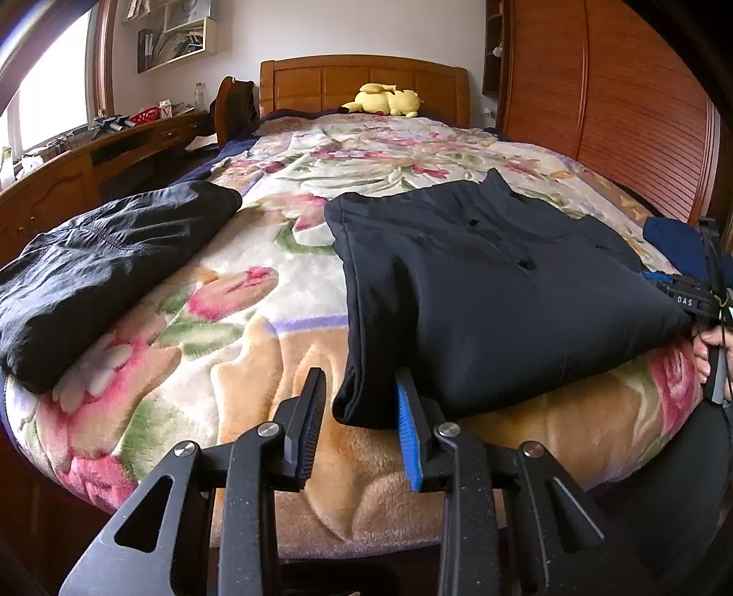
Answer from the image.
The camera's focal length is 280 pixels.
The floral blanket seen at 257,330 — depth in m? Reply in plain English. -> The estimated depth of the floral blanket seen at 257,330 from the camera is 0.177 m.
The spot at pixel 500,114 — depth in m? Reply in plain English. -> The estimated depth of the spot at pixel 500,114 from the camera is 1.291 m.
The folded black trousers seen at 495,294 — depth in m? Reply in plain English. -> The estimated depth of the folded black trousers seen at 495,294 from the camera is 0.150 m.
